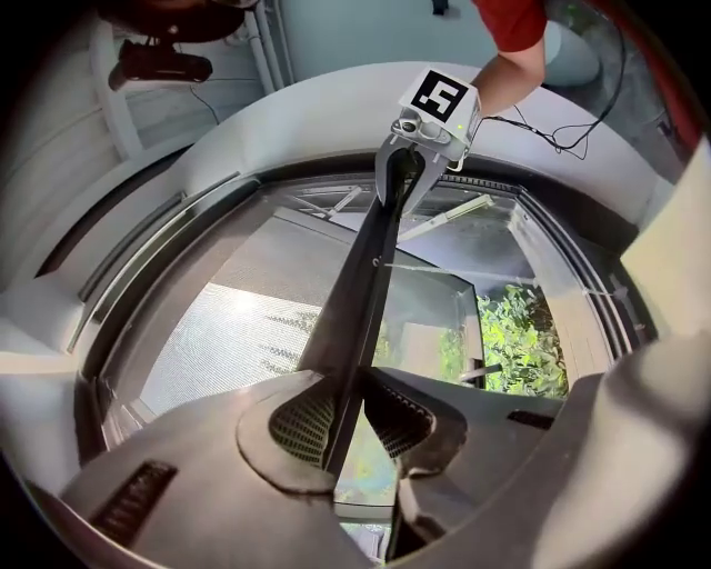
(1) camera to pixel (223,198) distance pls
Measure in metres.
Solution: 0.392
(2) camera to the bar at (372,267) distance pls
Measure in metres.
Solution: 0.146
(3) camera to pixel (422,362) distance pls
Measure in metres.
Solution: 0.392
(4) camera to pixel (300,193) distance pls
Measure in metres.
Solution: 0.475
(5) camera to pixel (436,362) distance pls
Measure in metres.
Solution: 0.400
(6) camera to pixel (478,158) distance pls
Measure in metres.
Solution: 0.293
